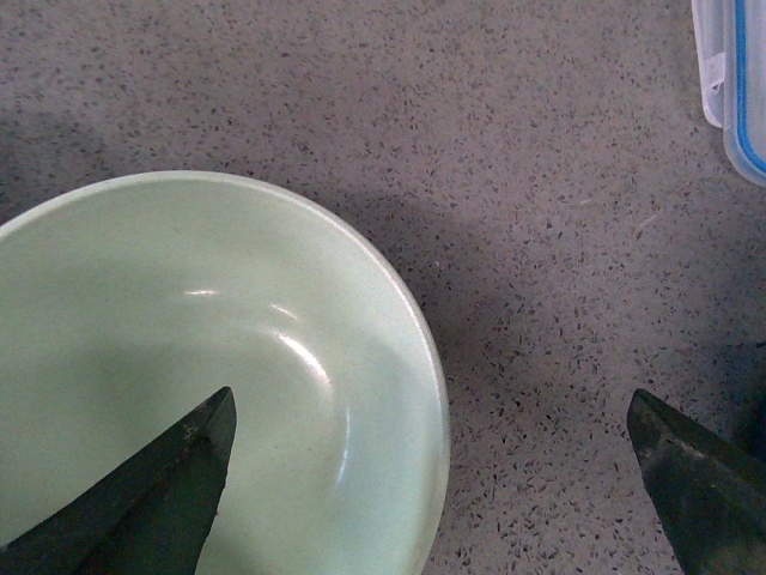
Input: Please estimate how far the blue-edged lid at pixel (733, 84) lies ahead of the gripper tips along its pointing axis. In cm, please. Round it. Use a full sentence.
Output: The blue-edged lid at pixel (733, 84) lies ahead of the gripper tips, along the gripper axis, by 16 centimeters.
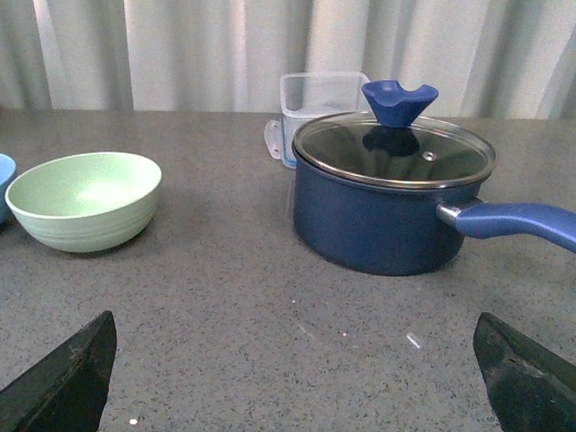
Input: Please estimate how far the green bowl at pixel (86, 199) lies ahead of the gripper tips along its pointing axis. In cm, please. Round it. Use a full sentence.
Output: The green bowl at pixel (86, 199) lies ahead of the gripper tips, along the gripper axis, by 33 centimeters.
